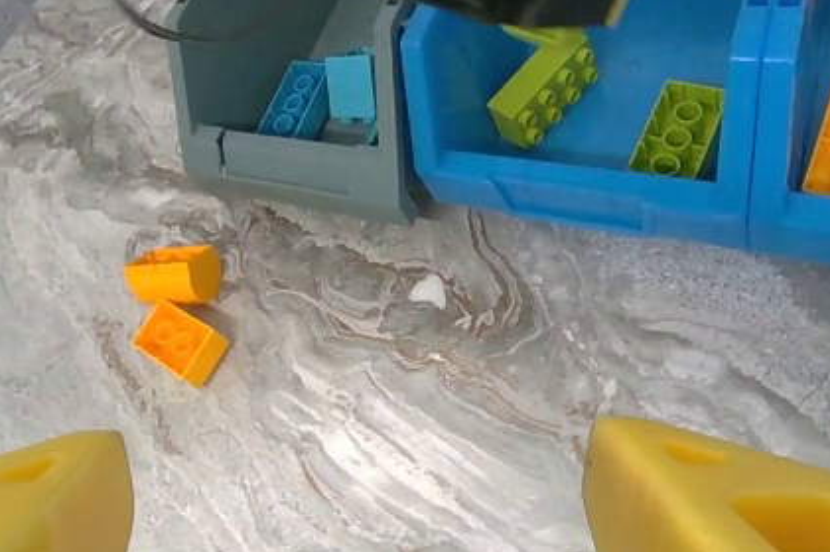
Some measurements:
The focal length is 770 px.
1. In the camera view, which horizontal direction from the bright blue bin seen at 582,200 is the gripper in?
left
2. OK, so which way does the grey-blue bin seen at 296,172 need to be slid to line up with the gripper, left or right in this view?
right
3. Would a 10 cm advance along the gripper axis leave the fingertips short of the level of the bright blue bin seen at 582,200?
yes
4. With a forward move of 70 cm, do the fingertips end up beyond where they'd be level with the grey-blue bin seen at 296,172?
yes
